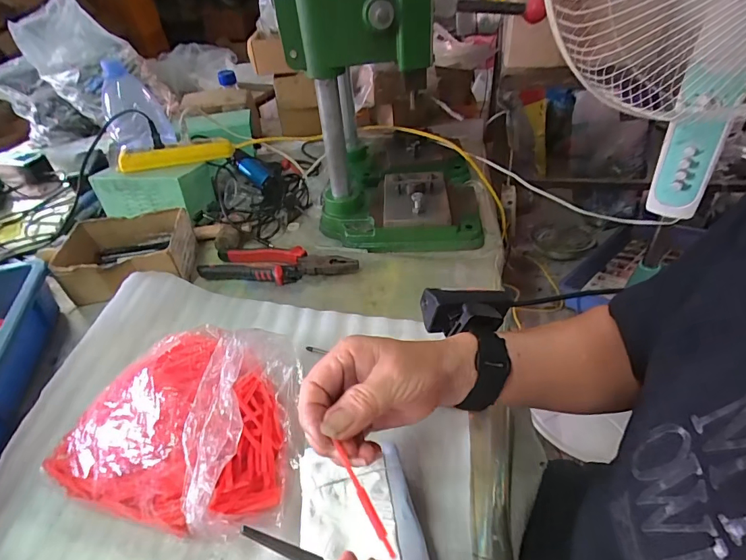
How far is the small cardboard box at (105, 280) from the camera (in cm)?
62.7
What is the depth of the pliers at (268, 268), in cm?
61.5
